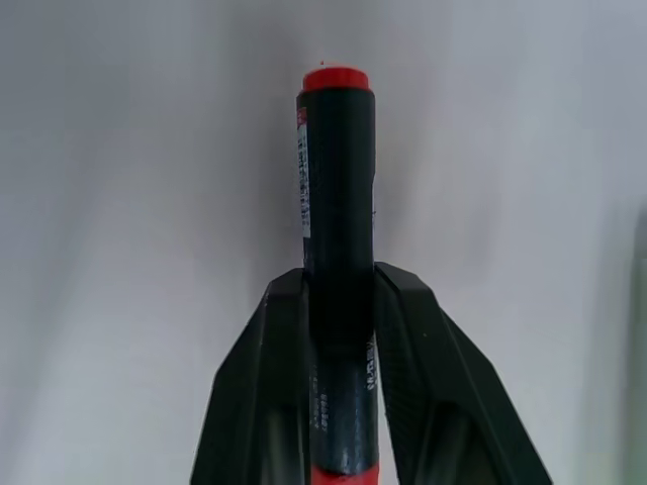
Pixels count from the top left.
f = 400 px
Which of the two, the surface at (283, 335) or the surface at (463, 199), is further from the camera?
the surface at (463, 199)
More than 3.6 cm between the camera and the surface at (333, 253)? (Y/N)
Y
So how far away from us is the surface at (372, 258) in this picture (centimetres)?
approximately 9.3 cm
Is the surface at (406, 346) farther from the camera than the surface at (479, 250), or is it the other way around?
the surface at (479, 250)
Need depth of the surface at (421, 466) from the camera. Use centimetres.
approximately 6.4 cm
How far do you reckon the surface at (372, 258) is from the surface at (333, 253) (centimetres)?
approximately 1.0 cm
How far are the surface at (463, 199) and the surface at (283, 335) from each other (centimetres)?
approximately 9.0 cm
